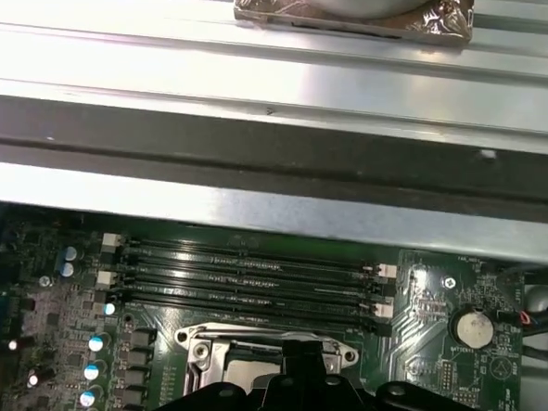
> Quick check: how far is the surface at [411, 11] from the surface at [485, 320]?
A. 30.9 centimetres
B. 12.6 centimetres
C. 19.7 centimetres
C
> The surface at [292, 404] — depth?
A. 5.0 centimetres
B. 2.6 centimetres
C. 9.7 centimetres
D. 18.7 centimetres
C
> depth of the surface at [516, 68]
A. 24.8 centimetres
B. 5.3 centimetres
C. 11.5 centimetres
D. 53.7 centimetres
A
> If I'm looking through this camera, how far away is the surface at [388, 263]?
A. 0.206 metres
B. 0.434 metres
A
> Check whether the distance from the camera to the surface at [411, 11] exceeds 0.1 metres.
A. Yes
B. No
A
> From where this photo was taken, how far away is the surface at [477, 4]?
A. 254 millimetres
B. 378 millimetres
A
